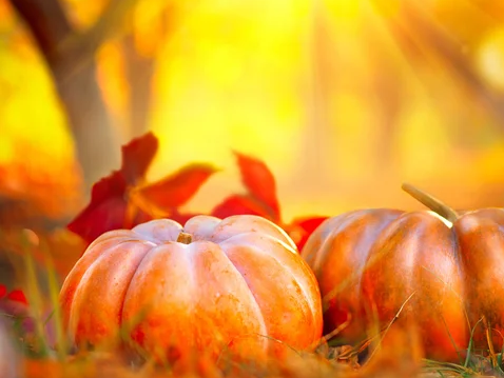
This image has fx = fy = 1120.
The maximum extent of the fallen leaf @ (135, 194) is roughly 14 cm.
The maximum extent of the pumpkin stem @ (431, 202) is roughly 6 cm.
The maximum extent of the pale orange pumpkin @ (195, 290) is roughly 20 cm.
The direct distance between the pumpkin stem @ (431, 202) and the pale orange pumpkin @ (195, 290) works out to 26 cm.
Looking through the camera, the pumpkin stem @ (431, 202) is about 100 cm away.
When the pale orange pumpkin @ (195, 290) and the fallen leaf @ (135, 194) are compared by camera distance, the farther is the fallen leaf.
